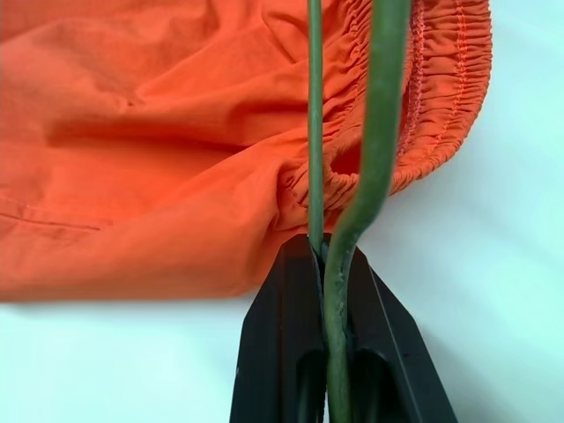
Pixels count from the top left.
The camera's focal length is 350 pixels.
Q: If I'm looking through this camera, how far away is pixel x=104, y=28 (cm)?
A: Somewhere near 16.8cm.
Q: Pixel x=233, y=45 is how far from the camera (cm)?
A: Estimated at 15.5cm.
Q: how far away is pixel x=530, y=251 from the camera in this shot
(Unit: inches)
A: It's roughly 6.0in from the lens.
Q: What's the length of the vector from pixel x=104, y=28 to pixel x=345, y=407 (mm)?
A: Somewhere around 191mm.
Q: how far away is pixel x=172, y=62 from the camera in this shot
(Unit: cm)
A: That's 15.9cm.
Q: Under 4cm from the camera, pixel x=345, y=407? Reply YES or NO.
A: NO
